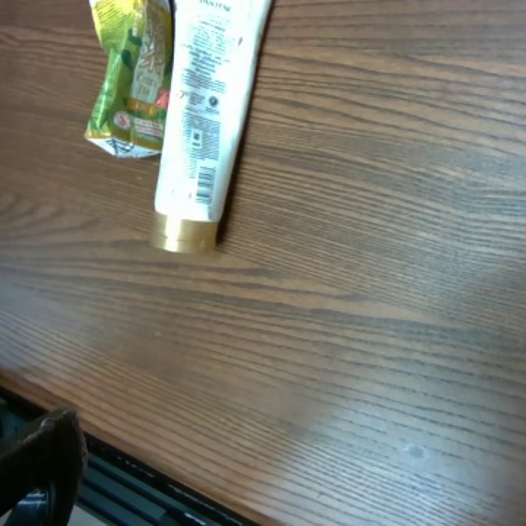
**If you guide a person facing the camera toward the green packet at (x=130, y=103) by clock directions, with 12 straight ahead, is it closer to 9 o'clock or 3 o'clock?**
3 o'clock

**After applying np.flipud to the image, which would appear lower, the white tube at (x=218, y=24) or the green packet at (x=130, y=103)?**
the white tube

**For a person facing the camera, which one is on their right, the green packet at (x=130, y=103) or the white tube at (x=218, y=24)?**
the green packet

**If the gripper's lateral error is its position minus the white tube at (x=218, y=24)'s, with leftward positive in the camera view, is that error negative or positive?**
negative

